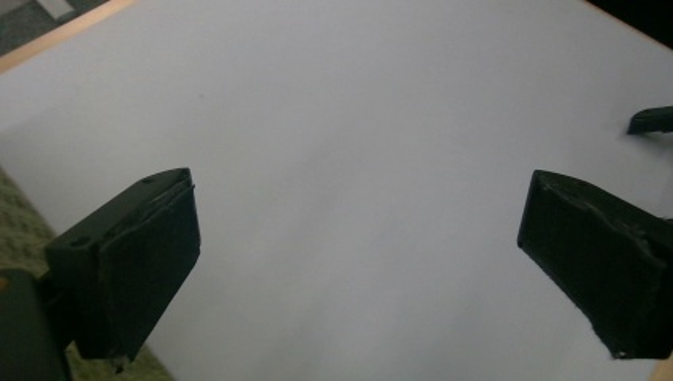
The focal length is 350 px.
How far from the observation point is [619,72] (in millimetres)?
326

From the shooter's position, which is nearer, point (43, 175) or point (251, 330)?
point (251, 330)

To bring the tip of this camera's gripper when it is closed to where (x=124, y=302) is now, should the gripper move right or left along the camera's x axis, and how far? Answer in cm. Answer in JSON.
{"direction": "left", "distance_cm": 5.0}

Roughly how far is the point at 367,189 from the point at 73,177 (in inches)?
8.50

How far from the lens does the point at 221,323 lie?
0.714 ft

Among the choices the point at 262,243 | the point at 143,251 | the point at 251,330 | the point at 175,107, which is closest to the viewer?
the point at 143,251

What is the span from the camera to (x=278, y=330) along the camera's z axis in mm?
218

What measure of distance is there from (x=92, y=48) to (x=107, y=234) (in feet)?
1.051

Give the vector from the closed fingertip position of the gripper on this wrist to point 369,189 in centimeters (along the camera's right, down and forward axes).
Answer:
(1.5, -0.3, 14.9)

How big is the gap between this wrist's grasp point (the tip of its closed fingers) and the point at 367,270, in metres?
0.137

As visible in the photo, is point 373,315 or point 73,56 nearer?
point 373,315

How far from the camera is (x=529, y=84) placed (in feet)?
1.023

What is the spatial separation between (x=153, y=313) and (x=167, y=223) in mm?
19

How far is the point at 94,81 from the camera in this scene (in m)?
0.284

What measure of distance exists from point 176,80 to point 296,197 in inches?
5.85

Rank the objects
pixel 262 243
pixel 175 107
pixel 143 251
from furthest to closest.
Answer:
pixel 175 107 → pixel 262 243 → pixel 143 251

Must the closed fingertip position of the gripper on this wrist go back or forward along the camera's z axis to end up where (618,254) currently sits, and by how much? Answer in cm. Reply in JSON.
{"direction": "back", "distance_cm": 4.6}

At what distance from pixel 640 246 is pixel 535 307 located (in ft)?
0.670

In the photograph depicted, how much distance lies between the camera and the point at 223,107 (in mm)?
282

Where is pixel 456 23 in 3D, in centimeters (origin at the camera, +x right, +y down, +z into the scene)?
(11.8, -16.5, 33.7)

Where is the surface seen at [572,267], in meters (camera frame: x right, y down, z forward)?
(0.053, 0.017, 0.076)

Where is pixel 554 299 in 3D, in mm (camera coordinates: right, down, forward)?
(152, 76, 238)

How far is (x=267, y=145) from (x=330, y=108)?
0.062 meters

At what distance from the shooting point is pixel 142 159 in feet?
0.851

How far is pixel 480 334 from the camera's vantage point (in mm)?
226

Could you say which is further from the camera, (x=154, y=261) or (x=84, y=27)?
(x=84, y=27)

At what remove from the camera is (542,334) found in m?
0.228
